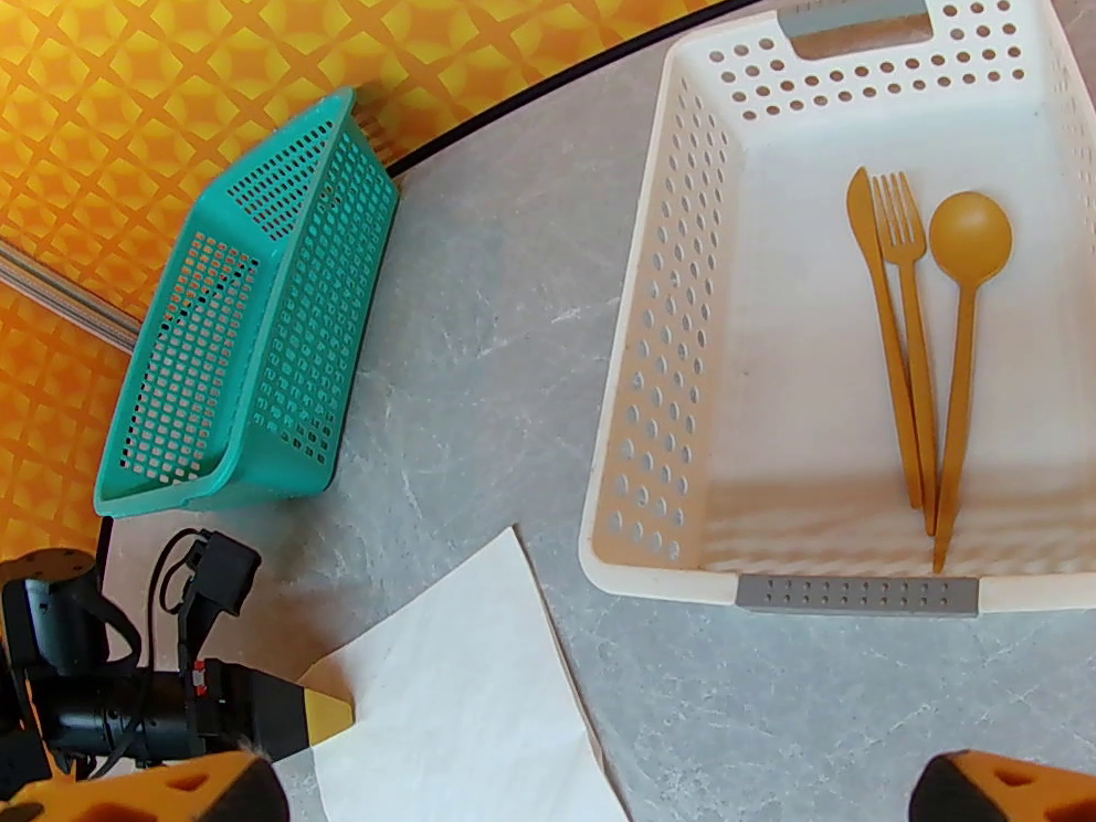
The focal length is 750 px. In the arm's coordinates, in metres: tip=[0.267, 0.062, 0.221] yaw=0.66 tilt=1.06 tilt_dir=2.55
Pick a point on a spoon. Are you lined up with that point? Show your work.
Spoon: at (968, 236)
Going straight down, the gripper lands at: (863, 766)
Offset right in the image ≈ 0.092 m
Offset up in the image ≈ 0.215 m
Image right, in the arm's axes = (cos(yaw), sin(yaw)) = (cos(0.66), sin(0.66)) = (0.790, 0.613)
Image up, in the arm's axes = (-sin(yaw), cos(yaw)) = (-0.613, 0.790)
Move = offset right * image right + offset up * image up = 0.092 * (0.790, 0.613) + 0.215 * (-0.613, 0.790) = (-0.059, 0.226) m
Goal = tip + move = (0.267, 0.062) + (-0.059, 0.226) = (0.208, 0.288) m
Length of the move = sqrt((-0.059)^2 + 0.226^2) = 0.234 m
Lined up (within 0.02 m)? 0.234 >= 0.02, so no
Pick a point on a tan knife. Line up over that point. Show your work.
Tan knife: at (861, 193)
Going straight down, the gripper lands at: (863, 766)
Offset right in the image ≈ 0.048 m
Offset up in the image ≈ 0.274 m
Image right, in the arm's axes = (cos(yaw), sin(yaw)) = (cos(0.66), sin(0.66)) = (0.790, 0.613)
Image up, in the arm's axes = (-sin(yaw), cos(yaw)) = (-0.613, 0.790)
Move = offset right * image right + offset up * image up = 0.048 * (0.790, 0.613) + 0.274 * (-0.613, 0.790) = (-0.130, 0.246) m
Goal = tip + move = (0.267, 0.062) + (-0.130, 0.246) = (0.137, 0.308) m
Length of the move = sqrt((-0.130)^2 + 0.246^2) = 0.278 m
Already lined up (within 0.02 m)? 0.278 >= 0.02, so no
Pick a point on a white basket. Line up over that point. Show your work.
White basket: at (747, 473)
Going straight down, the gripper lands at: (863, 766)
Offset right in the image ≈ -0.038 m
Offset up in the image ≈ 0.138 m
Image right, in the arm's axes = (cos(yaw), sin(yaw)) = (cos(0.66), sin(0.66)) = (0.790, 0.613)
Image up, in the arm's axes = (-sin(yaw), cos(yaw)) = (-0.613, 0.790)
Move = offset right * image right + offset up * image up = -0.038 * (0.790, 0.613) + 0.138 * (-0.613, 0.790) = (-0.115, 0.086) m
Goal = tip + move = (0.267, 0.062) + (-0.115, 0.086) = (0.152, 0.148) m
Length of the move = sqrt((-0.115)^2 + 0.086^2) = 0.144 m
Already lined up (within 0.02 m)? 0.144 >= 0.02, so no
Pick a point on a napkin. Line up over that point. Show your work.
Napkin: at (472, 810)
Going straight down, the gripper lands at: (863, 766)
Offset right in the image ≈ -0.196 m
Offset up in the image ≈ -0.013 m
Image right, in the arm's axes = (cos(yaw), sin(yaw)) = (cos(0.66), sin(0.66)) = (0.790, 0.613)
Image up, in the arm's axes = (-sin(yaw), cos(yaw)) = (-0.613, 0.790)
Move = offset right * image right + offset up * image up = -0.196 * (0.790, 0.613) + (-0.013) * (-0.613, 0.790) = (-0.147, -0.130) m
Goal = tip + move = (0.267, 0.062) + (-0.147, -0.130) = (0.120, -0.068) m
Length of the move = sqrt((-0.147)^2 + (-0.130)^2) = 0.196 m
Already lined up (within 0.02 m)? 0.196 >= 0.02, so no
